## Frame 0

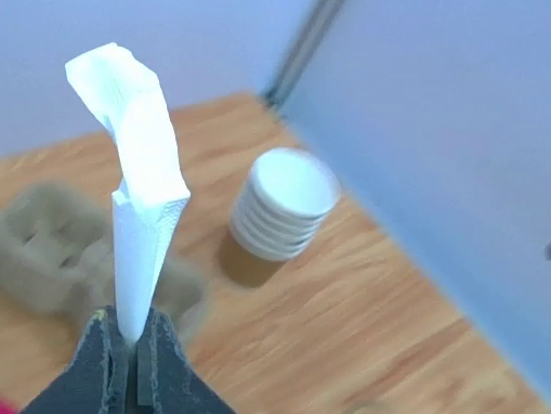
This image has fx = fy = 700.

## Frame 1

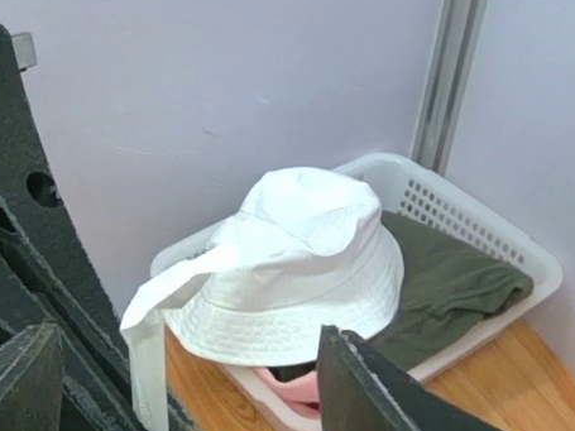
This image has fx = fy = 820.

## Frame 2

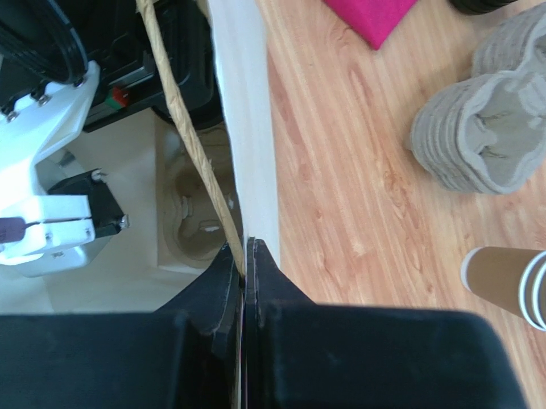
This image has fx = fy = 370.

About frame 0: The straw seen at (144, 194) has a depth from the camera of 11.1 cm.
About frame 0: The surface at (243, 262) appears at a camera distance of 77.3 cm.
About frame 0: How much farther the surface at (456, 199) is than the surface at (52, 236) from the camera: 32.7 cm.
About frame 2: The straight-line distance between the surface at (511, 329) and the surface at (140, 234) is 50.8 cm.
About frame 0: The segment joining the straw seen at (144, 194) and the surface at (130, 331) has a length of 2.8 cm.
